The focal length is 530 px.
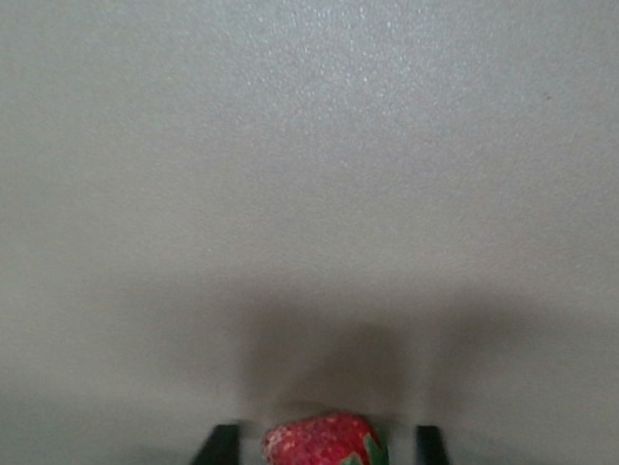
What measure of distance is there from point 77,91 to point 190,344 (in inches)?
3.12

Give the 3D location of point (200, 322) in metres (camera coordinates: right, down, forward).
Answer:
(-0.032, 0.027, 0.160)

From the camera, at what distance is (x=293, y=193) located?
15.3cm

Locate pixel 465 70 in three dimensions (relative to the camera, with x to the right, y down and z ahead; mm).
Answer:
(43, -44, 144)

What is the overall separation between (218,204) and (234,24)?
5.0cm

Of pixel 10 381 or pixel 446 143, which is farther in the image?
pixel 10 381

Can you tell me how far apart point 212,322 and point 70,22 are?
0.093m

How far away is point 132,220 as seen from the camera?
0.525 feet

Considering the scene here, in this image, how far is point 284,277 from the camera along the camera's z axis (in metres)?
0.156

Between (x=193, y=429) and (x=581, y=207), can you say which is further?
(x=193, y=429)

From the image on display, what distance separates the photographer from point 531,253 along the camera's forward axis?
0.146 metres

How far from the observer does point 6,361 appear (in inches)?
6.65

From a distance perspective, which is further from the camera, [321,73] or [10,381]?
[10,381]

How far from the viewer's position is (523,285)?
5.79 inches

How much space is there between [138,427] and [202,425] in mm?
20

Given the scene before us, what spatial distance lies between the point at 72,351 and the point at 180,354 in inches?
1.32

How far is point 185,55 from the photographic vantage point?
0.154 m

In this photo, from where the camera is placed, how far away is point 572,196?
0.143 m

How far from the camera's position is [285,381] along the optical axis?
0.519ft

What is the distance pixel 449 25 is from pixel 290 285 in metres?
0.085

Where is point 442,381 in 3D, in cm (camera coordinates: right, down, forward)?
(3.9, 4.4, 15.2)
